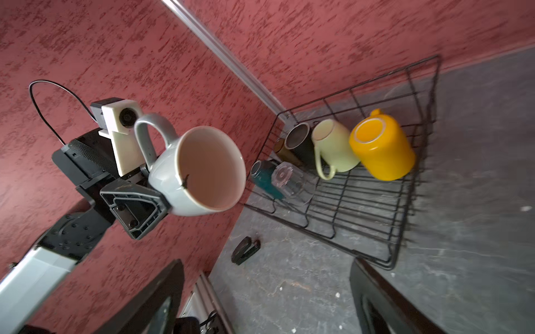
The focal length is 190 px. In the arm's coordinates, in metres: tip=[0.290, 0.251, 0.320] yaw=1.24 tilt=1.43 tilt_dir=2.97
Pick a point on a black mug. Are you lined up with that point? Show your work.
Black mug: pixel (299, 141)
Spot straight below the gripper: below the image
Offset right in the image ≈ -0.054 m
Offset up in the image ≈ 0.359 m
Image right, in the arm's axes = (cos(yaw), sin(yaw)) = (cos(1.24), sin(1.24)) = (0.325, 0.946)
Image up, in the arm's axes = (-sin(yaw), cos(yaw)) = (-0.946, 0.325)
Move = offset right × image right + offset up × image up = -0.054 × (0.325, 0.946) + 0.359 × (-0.946, 0.325) = (-0.357, 0.066) m
Target = tip + move = (0.290, 0.251) + (-0.357, 0.066) = (-0.067, 0.317) m
Length of the move = √((-0.357)² + 0.066²) = 0.363 m
Lined up (within 0.02 m)? 0.363 ≥ 0.02, so no
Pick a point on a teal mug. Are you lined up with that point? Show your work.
Teal mug: pixel (263, 180)
Spot straight below the gripper: below the image
Offset right in the image ≈ -0.192 m
Offset up in the image ≈ 0.336 m
Image right, in the arm's axes = (cos(yaw), sin(yaw)) = (cos(1.24), sin(1.24)) = (0.325, 0.946)
Image up, in the arm's axes = (-sin(yaw), cos(yaw)) = (-0.946, 0.325)
Move = offset right × image right + offset up × image up = -0.192 × (0.325, 0.946) + 0.336 × (-0.946, 0.325) = (-0.380, -0.072) m
Target = tip + move = (0.290, 0.251) + (-0.380, -0.072) = (-0.090, 0.179) m
Length of the move = √((-0.380)² + (-0.072)²) = 0.387 m
Lined up (within 0.02 m)? 0.387 ≥ 0.02, so no
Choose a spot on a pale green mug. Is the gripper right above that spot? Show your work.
Pale green mug: pixel (335, 147)
Spot straight below the gripper: below the image
Offset right in the image ≈ 0.012 m
Offset up in the image ≈ 0.291 m
Image right, in the arm's axes = (cos(yaw), sin(yaw)) = (cos(1.24), sin(1.24)) = (0.325, 0.946)
Image up, in the arm's axes = (-sin(yaw), cos(yaw)) = (-0.946, 0.325)
Move = offset right × image right + offset up × image up = 0.012 × (0.325, 0.946) + 0.291 × (-0.946, 0.325) = (-0.271, 0.106) m
Target = tip + move = (0.290, 0.251) + (-0.271, 0.106) = (0.019, 0.357) m
Length of the move = √((-0.271)² + 0.106²) = 0.291 m
Lined up (within 0.02 m)? 0.291 ≥ 0.02, so no
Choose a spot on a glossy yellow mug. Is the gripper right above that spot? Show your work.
Glossy yellow mug: pixel (382, 144)
Spot straight below the gripper: below the image
Offset right in the image ≈ 0.081 m
Offset up in the image ≈ 0.215 m
Image right, in the arm's axes = (cos(yaw), sin(yaw)) = (cos(1.24), sin(1.24)) = (0.325, 0.946)
Image up, in the arm's axes = (-sin(yaw), cos(yaw)) = (-0.946, 0.325)
Move = offset right × image right + offset up × image up = 0.081 × (0.325, 0.946) + 0.215 × (-0.946, 0.325) = (-0.177, 0.147) m
Target = tip + move = (0.290, 0.251) + (-0.177, 0.147) = (0.113, 0.398) m
Length of the move = √((-0.177)² + 0.147²) = 0.230 m
Lined up (within 0.02 m)? 0.230 ≥ 0.02, so no
